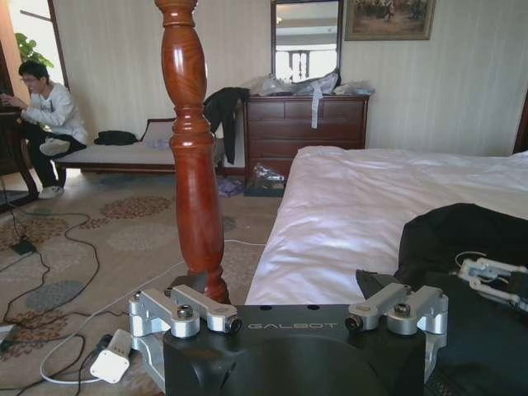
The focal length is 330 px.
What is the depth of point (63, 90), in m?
3.03
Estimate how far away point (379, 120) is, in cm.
344.3
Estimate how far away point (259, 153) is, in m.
3.24
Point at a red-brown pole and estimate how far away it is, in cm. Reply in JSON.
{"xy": [200, 231], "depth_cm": 67.0}
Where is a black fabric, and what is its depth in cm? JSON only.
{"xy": [109, 138], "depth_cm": 362.4}
